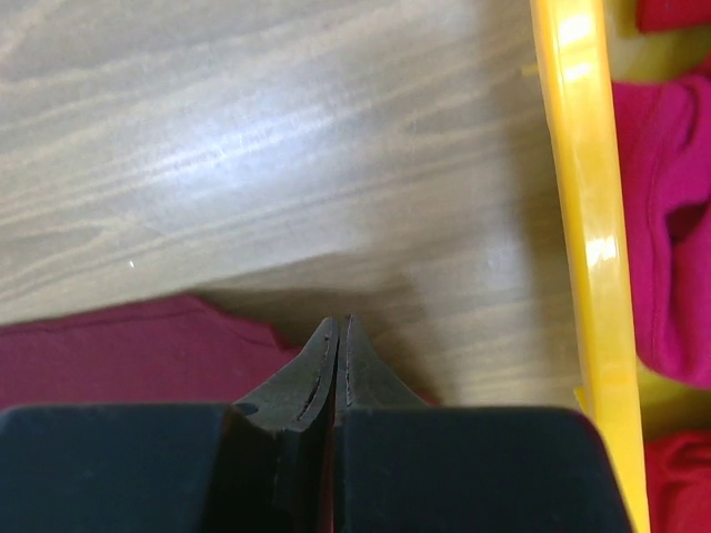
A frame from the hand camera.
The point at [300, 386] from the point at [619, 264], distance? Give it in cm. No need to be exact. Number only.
9
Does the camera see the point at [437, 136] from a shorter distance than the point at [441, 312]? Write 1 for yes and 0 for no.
1
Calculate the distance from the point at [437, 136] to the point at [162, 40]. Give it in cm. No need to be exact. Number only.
11
